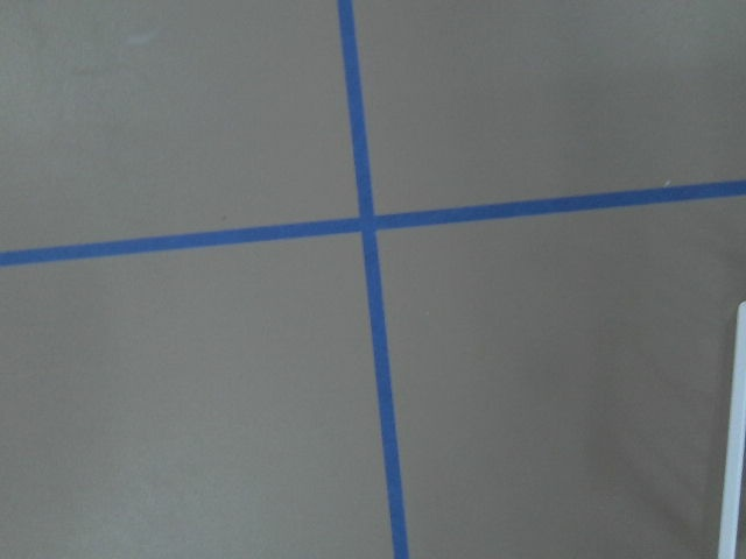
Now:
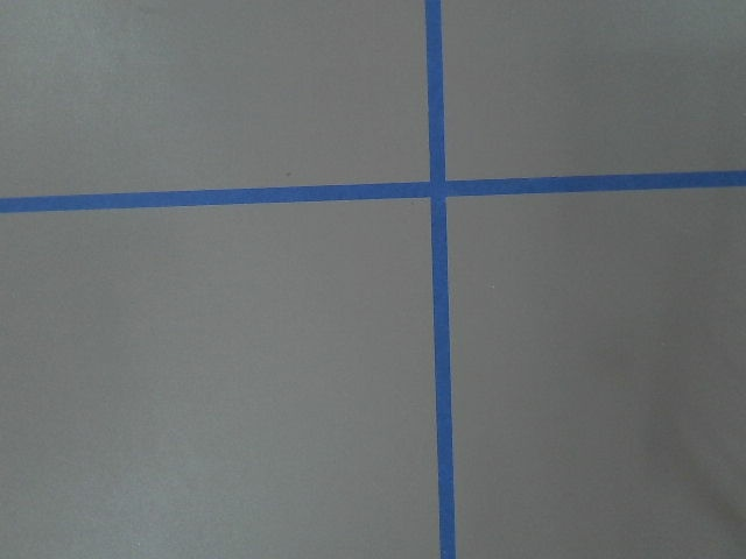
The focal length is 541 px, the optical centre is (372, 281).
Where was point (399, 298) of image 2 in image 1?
[338, 330]
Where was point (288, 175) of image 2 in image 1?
[224, 218]
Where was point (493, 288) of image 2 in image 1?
[427, 314]
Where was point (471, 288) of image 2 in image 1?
[406, 316]
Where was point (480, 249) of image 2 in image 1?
[412, 278]
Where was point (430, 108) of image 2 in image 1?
[356, 147]
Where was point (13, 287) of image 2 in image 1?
out of view
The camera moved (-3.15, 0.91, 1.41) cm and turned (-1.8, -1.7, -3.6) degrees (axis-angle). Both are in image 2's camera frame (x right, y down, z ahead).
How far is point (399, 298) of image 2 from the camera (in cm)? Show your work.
Same point in image 1: (338, 330)
Lens distortion: small
With the camera's turn undone = (338, 330) rotated by (1.8, 1.7, 3.6) degrees = (352, 311)
Parallax in x = 352 - 399 = -47 px
Pixels from centre = 352 - 372 = -20 px
Depth = (focal length · move right - pixels from centre · move ahead) / parallax = (541 · (-3.15) - (-20) · 1.41) / (-47) = (-1704.15 - (-28.2)) / (-47) = -1675.95 / (-47) = 35.7 cm
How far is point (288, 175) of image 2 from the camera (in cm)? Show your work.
Same point in image 1: (224, 218)
Lens distortion: small
With the camera's turn undone = (224, 218) rotated by (1.8, 1.7, 3.6) degrees = (245, 193)
Parallax in x = 245 - 288 = -43 px
Pixels from centre = 245 - 372 = -127 px
Depth = (focal length · move right - pixels from centre · move ahead) / parallax = (541 · (-3.15) - (-127) · 1.41) / (-43) = (-1704.15 - (-179.07)) / (-43) = -1525.08 / (-43) = 35.5 cm
